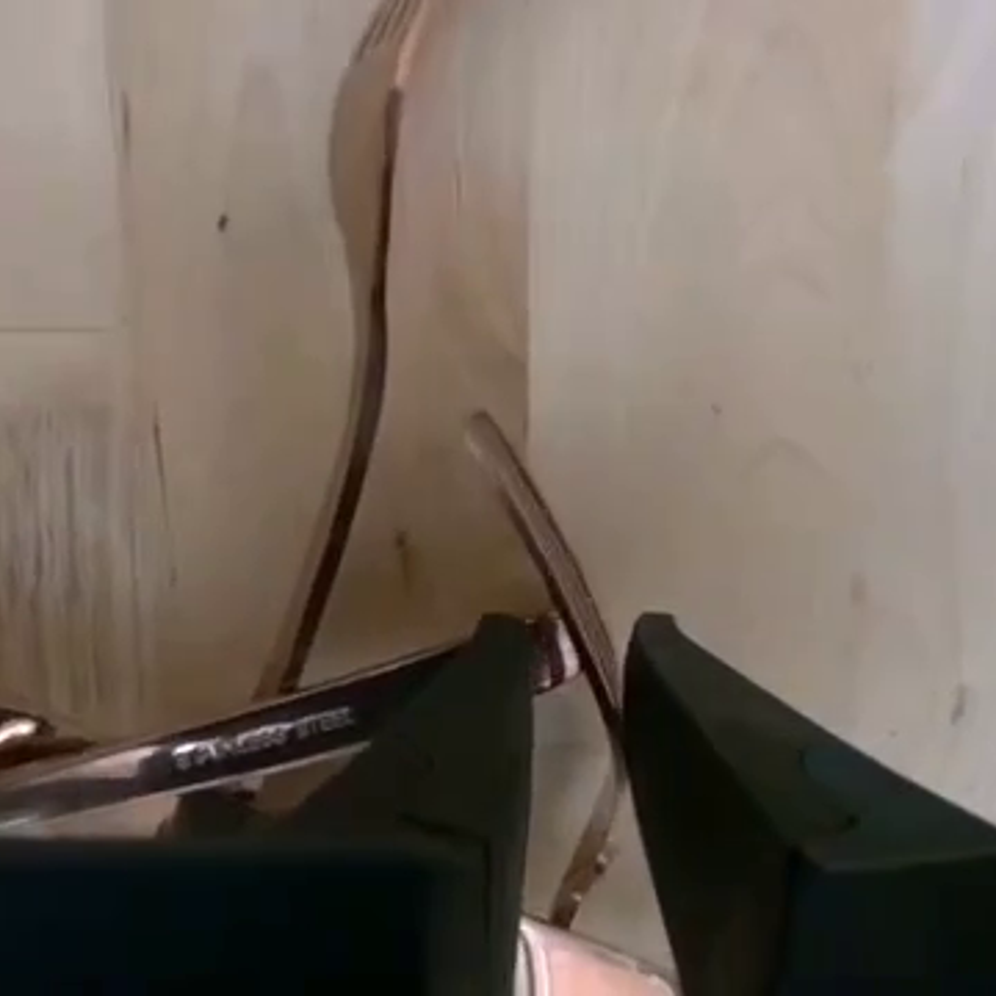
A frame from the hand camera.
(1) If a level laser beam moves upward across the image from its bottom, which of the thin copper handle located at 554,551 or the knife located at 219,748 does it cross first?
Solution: the knife
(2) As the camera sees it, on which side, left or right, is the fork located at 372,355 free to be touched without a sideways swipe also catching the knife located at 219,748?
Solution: right
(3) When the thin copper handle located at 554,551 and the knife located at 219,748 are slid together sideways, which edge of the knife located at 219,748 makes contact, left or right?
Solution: right
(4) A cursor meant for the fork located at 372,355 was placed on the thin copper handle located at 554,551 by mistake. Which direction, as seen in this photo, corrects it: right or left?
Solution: left
